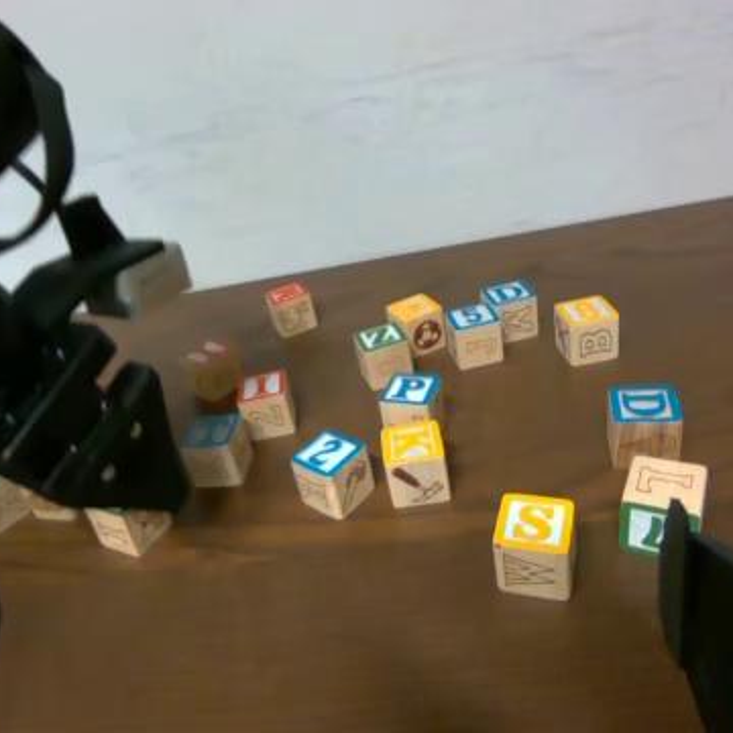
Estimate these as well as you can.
My fingers vs the cube near <662, 479>: how far apart, left to right? Give it in cm.
Answer:
right 14.3 cm
how far forward must the claw go to be level with the cube near <662, 479>
Give it in cm.
Answer:
15.9 cm
how far forward along the gripper's pointing direction is the block near <536, 518> relative to the finger tips
Give it in cm.
Answer:
15.1 cm
I need to line up with the block near <536, 518>. How far sideways? Give it in cm.
Answer:
right 8.9 cm
